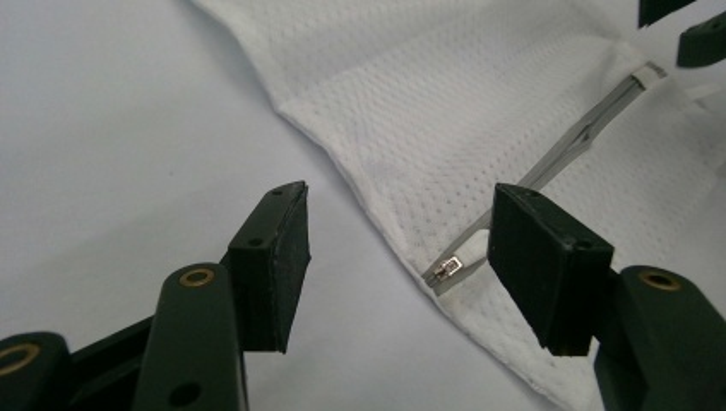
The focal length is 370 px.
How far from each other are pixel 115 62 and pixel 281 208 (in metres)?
0.140

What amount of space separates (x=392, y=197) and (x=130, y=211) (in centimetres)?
11.0

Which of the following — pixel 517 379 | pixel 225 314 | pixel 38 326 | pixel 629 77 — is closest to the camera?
pixel 225 314

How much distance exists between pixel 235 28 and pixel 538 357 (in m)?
0.209

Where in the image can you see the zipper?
(584, 129)

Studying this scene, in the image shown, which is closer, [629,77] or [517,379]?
[517,379]

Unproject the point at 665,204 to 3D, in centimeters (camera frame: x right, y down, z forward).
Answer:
(19.1, -0.1, 23.3)

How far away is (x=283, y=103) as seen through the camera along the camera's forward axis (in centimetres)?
18.1

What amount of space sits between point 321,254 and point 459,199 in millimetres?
74

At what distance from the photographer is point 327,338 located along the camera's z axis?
14.4 centimetres

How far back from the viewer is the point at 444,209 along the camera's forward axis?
0.585ft

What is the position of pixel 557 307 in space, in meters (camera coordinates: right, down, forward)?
(0.039, 0.020, 0.074)

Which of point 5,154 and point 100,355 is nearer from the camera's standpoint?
point 100,355

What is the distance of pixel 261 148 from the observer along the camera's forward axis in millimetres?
172

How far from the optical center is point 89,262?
13.3 cm

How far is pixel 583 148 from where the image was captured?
0.231 m

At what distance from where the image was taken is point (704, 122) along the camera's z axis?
284 mm

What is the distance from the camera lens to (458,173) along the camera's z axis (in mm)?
191
